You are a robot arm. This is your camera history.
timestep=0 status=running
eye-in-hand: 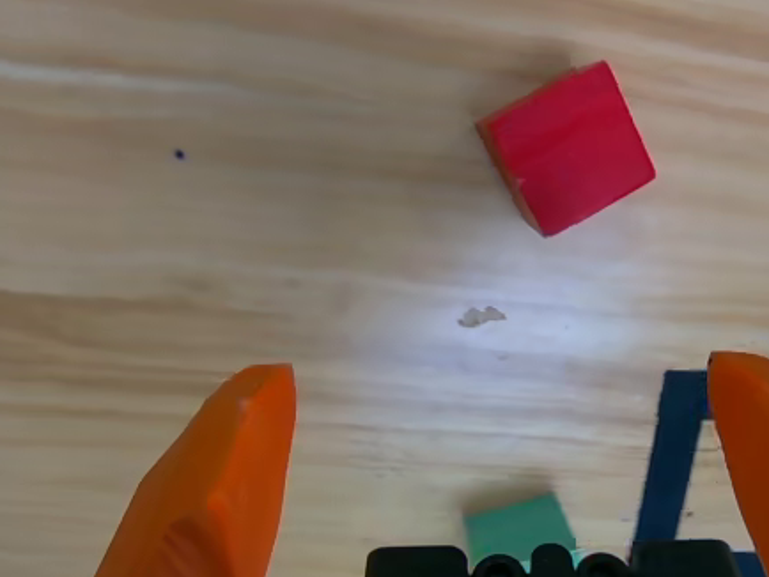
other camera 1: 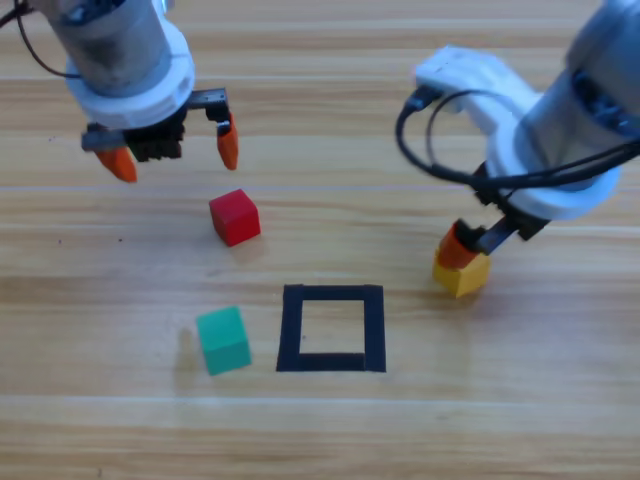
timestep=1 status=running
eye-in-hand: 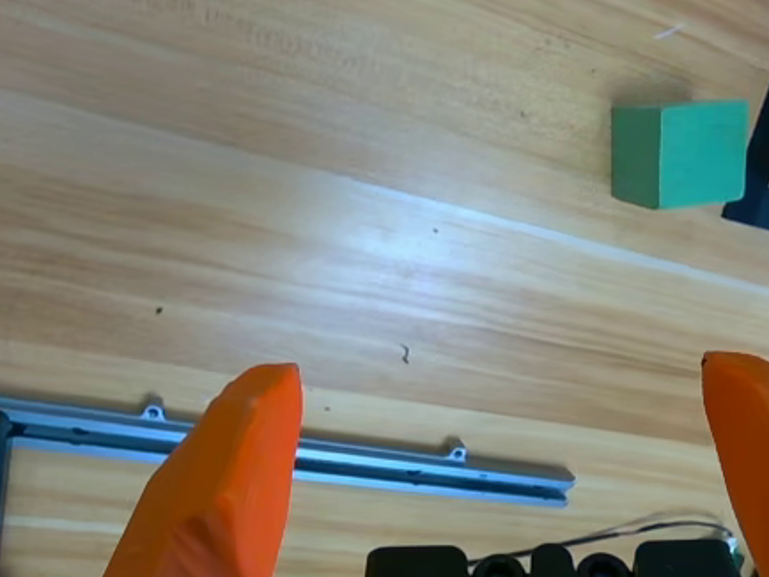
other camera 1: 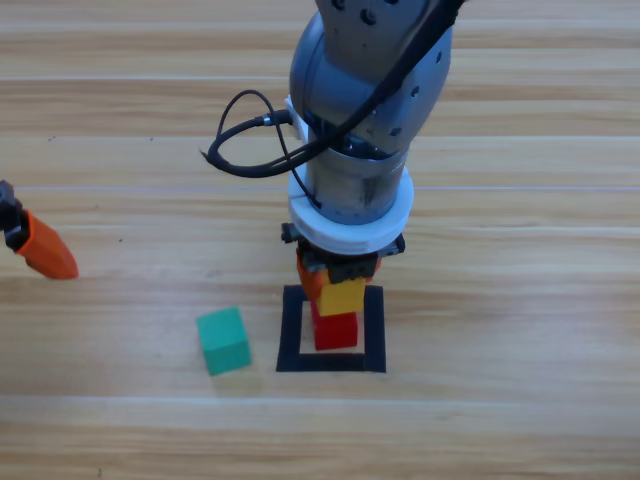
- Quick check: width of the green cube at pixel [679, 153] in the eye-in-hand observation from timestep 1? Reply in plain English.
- Close to 2.1 in.
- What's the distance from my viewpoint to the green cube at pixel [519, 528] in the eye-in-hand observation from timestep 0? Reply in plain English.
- Looks like 11.1 in.
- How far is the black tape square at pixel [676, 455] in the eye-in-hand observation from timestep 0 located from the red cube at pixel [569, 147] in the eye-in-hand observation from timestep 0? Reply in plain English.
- It comes to 5.7 in.
